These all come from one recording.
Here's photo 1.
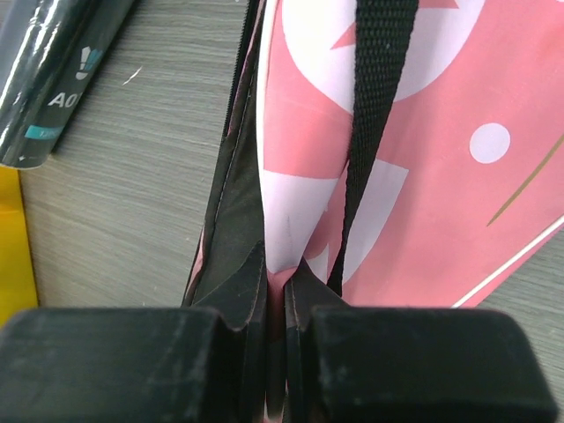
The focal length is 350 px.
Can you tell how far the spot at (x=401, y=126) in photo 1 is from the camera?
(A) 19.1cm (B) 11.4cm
A
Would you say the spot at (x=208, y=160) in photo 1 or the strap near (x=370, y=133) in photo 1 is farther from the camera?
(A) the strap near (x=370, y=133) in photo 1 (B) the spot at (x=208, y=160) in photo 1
B
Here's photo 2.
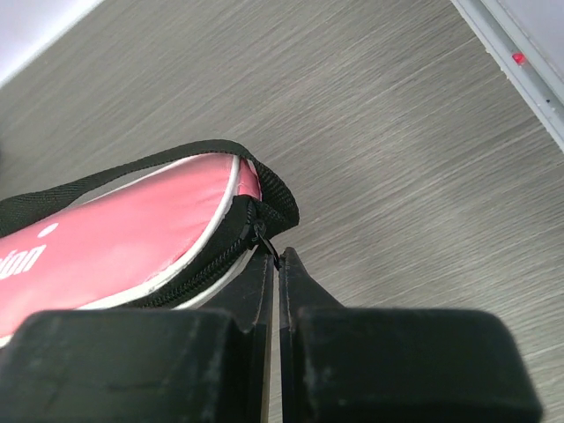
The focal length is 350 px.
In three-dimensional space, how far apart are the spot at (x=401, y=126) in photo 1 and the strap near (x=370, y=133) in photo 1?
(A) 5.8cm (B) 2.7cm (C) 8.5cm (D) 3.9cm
C
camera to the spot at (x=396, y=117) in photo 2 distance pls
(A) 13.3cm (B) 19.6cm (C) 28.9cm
C
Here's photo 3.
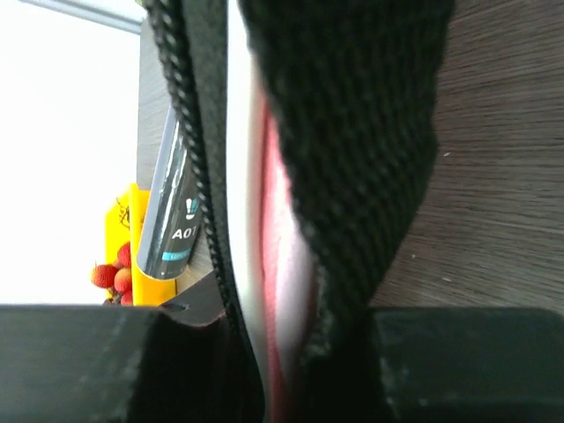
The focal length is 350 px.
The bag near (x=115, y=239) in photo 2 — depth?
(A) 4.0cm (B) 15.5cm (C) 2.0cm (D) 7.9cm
B
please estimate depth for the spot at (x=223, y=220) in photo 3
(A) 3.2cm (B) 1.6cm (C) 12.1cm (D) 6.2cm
D
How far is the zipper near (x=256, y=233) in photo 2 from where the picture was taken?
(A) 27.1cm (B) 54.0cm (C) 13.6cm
C
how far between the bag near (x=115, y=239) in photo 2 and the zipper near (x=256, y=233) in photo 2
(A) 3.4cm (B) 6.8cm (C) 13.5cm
B
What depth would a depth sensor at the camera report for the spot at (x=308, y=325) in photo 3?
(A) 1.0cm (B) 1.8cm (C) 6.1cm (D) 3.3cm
C
